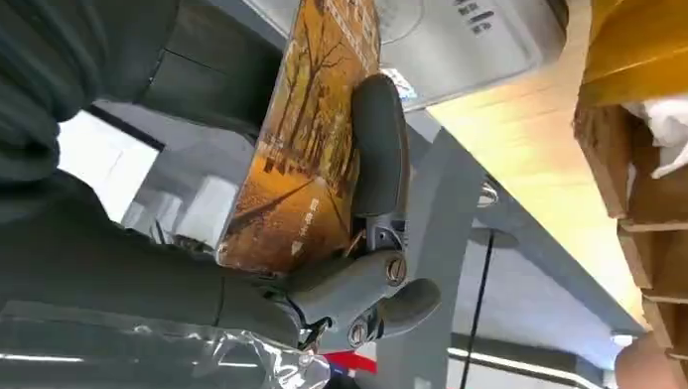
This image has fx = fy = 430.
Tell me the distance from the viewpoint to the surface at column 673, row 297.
About 11.4 centimeters.

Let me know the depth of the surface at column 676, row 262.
About 11.9 centimeters.

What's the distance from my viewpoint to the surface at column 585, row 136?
About 10.2 centimeters.

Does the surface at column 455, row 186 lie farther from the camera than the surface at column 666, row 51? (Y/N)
Y.

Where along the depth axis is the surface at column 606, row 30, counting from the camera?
About 10.9 centimeters.

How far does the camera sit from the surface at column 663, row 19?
About 9.5 centimeters.

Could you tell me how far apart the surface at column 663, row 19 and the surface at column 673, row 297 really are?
About 7.2 centimeters.

